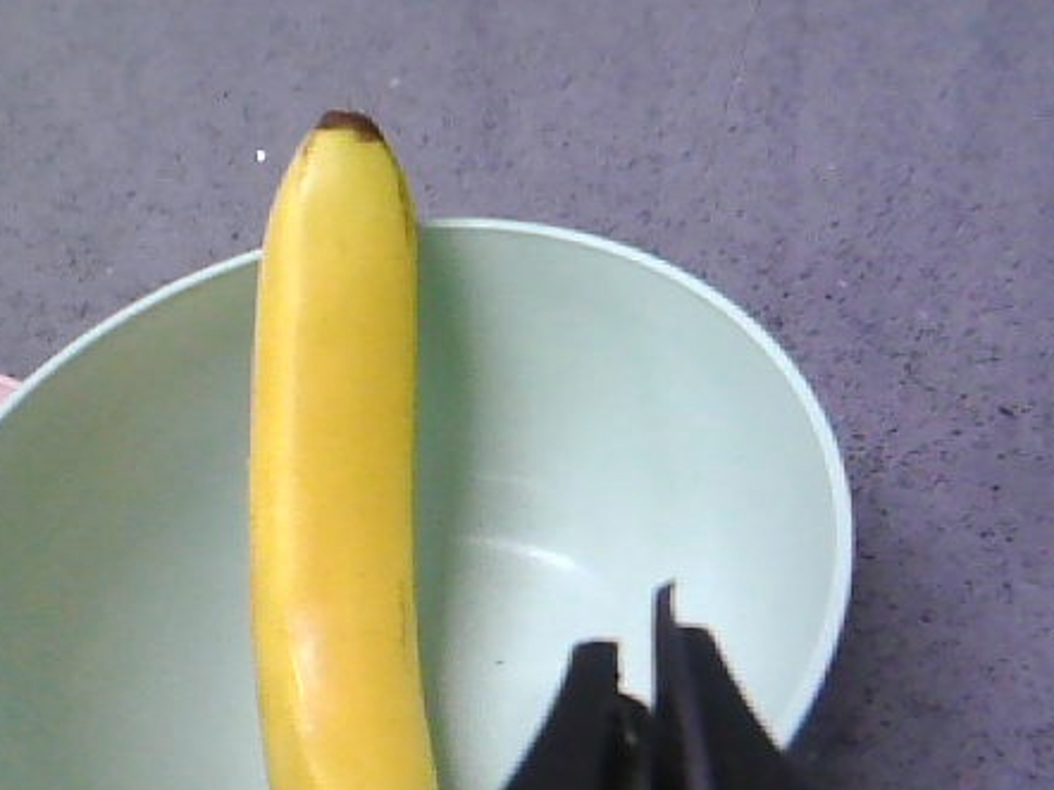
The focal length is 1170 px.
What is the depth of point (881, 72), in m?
0.539
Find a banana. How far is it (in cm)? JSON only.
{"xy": [335, 531], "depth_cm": 28.2}
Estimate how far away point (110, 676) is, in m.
0.286
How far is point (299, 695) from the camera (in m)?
0.273
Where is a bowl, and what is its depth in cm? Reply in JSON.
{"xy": [656, 435], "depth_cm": 31.9}
